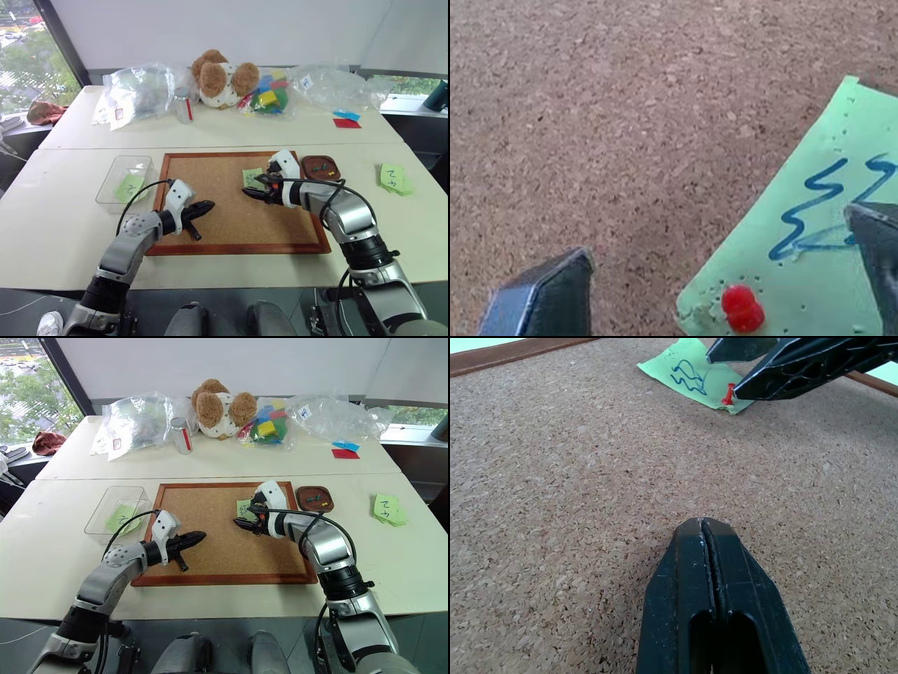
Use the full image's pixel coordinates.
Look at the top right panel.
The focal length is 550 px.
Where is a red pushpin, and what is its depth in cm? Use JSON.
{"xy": [741, 308], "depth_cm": 11.4}
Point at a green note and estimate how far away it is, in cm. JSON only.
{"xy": [823, 307], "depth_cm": 11.7}
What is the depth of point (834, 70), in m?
0.145
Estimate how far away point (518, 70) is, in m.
0.179
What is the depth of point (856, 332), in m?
0.112
